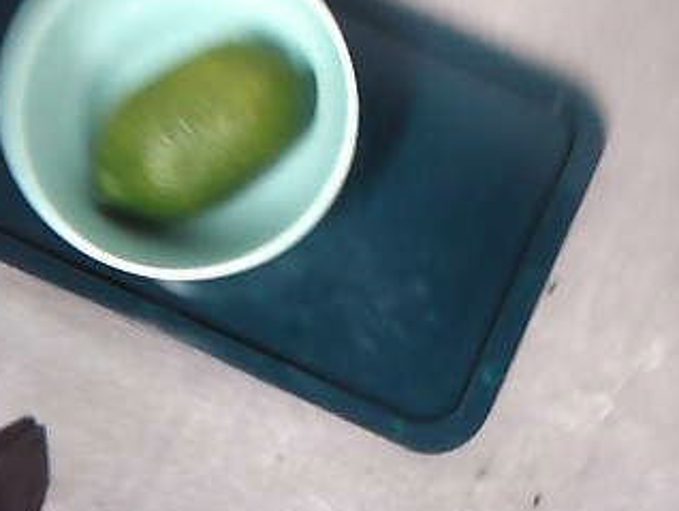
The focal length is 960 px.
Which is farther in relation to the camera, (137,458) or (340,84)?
(137,458)

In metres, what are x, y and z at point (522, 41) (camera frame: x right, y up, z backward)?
(0.076, 0.089, -0.395)

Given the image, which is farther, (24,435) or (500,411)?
(500,411)

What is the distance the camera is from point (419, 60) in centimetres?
39.1

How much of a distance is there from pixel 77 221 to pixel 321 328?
10.3 centimetres

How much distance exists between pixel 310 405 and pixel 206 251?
81 millimetres

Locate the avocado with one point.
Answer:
(203, 129)

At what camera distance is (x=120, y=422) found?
1.259 ft

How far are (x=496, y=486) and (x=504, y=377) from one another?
43mm

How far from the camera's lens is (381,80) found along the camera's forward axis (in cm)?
39.1

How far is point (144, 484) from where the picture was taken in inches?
15.03

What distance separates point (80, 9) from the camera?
1.102 ft

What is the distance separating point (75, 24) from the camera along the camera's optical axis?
1.108ft

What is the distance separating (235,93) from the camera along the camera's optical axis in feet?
1.106

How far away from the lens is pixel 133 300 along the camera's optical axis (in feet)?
1.257

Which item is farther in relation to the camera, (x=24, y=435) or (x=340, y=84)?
(x=340, y=84)

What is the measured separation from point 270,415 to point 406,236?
0.292 feet

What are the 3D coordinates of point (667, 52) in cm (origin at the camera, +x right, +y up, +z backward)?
(13.8, 8.5, -39.5)
